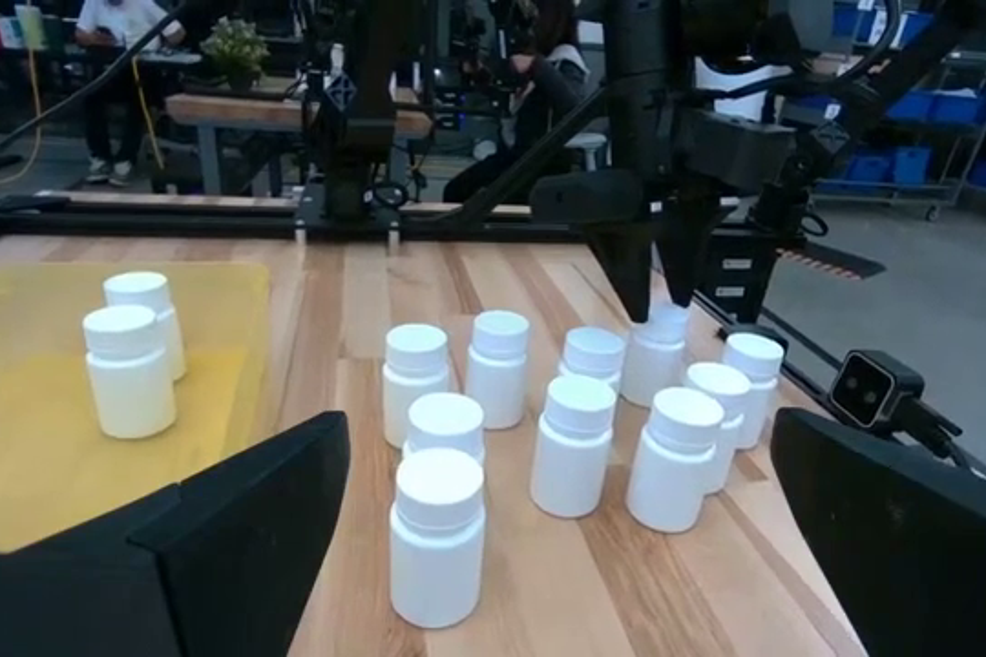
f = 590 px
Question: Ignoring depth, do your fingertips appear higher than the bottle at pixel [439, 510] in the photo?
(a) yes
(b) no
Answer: a

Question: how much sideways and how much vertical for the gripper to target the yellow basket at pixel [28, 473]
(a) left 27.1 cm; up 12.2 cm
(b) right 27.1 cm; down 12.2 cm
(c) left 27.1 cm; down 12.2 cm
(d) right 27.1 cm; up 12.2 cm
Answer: c

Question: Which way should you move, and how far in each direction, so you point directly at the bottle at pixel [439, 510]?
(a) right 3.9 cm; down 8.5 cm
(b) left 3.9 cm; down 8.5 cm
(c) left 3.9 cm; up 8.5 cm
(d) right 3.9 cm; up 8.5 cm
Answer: b

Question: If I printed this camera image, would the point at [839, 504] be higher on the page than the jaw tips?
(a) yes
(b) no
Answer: b

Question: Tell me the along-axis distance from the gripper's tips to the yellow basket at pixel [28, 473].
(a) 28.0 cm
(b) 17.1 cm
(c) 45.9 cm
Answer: b

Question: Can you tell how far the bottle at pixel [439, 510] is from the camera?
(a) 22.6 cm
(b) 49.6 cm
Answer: a

